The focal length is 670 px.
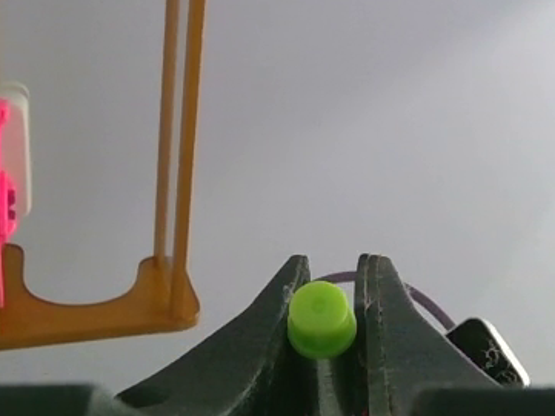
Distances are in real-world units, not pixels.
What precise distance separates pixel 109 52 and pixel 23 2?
87 millimetres

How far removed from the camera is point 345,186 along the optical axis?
0.808 m

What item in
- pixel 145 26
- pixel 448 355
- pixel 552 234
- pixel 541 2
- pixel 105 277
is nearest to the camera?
pixel 448 355

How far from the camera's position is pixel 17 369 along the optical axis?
2.486 feet

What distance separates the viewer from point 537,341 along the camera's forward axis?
987 millimetres

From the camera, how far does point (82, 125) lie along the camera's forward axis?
0.700 metres

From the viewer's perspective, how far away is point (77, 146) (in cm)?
70.5

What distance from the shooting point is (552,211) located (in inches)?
36.15

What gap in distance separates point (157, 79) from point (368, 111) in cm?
24.5

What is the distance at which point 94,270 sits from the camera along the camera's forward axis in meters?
0.751

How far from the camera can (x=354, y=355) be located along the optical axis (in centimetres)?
11.3

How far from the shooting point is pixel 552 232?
930 millimetres

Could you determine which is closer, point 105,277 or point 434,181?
point 105,277

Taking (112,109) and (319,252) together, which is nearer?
(112,109)

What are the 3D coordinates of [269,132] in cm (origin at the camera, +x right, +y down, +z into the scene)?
(-0.6, -8.6, 76.0)

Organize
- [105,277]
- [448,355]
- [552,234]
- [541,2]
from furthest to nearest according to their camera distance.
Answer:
[552,234] > [541,2] > [105,277] > [448,355]

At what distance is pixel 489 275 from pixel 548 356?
201 millimetres

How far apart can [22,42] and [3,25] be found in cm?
2.1

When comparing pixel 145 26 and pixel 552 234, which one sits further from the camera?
pixel 552 234

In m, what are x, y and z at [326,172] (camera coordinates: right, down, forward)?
(0.061, -0.043, 0.795)

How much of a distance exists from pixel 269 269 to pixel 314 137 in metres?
0.168

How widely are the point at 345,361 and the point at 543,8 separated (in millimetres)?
829

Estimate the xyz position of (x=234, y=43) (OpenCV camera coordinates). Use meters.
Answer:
(-0.044, -0.176, 0.717)
